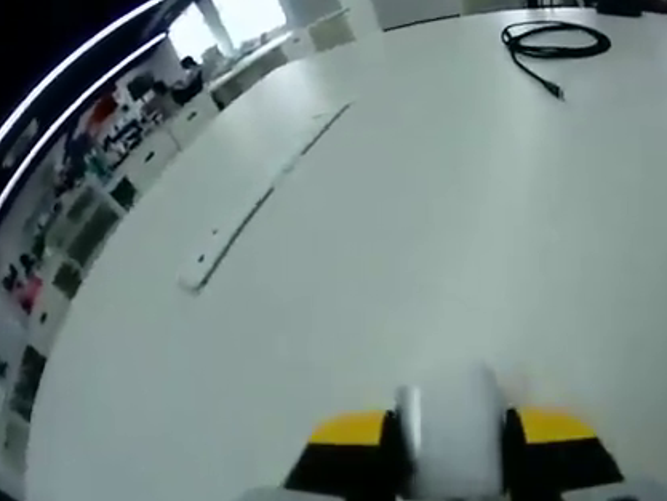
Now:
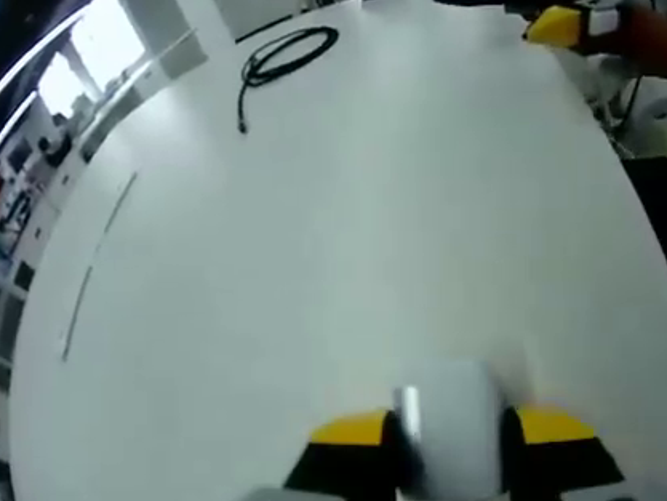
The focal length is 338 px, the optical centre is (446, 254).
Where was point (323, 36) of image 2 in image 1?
[586, 34]
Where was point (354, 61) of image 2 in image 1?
[657, 71]
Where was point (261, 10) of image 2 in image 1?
[412, 6]
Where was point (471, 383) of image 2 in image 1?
moved
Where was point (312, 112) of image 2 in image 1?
[651, 107]
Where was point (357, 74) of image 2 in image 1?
out of view
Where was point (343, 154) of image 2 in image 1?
out of view
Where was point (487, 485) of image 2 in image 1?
on the gripper
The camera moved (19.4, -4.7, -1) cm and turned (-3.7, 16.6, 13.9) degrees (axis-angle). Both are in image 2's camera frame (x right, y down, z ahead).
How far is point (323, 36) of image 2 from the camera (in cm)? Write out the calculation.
Match in image 1: (586, 34)
Lens distortion: too large to triangulate
Estimated depth ≈ 41.3 cm
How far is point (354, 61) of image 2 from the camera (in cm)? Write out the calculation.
Match in image 1: (657, 71)
Lens distortion: too large to triangulate
Estimated depth ≈ 32.3 cm
